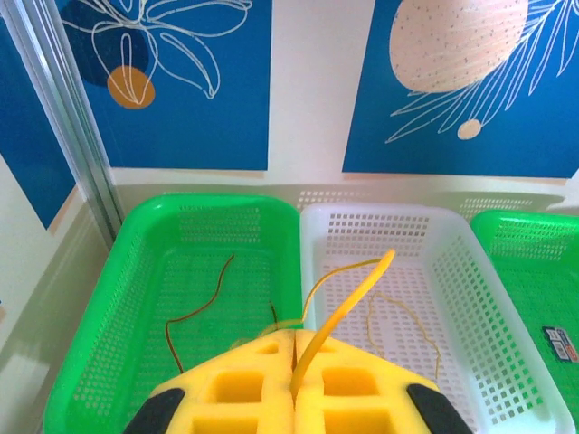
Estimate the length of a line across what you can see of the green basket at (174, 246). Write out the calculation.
Actual size ≈ 35.1 cm
Opposite edges: (64, 361), (296, 211)
Size in the image = √((296 − 64)² + (361 − 211)²) = 276 px
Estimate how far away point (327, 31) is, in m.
0.444
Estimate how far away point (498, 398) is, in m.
0.425
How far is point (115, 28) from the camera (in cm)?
42.9
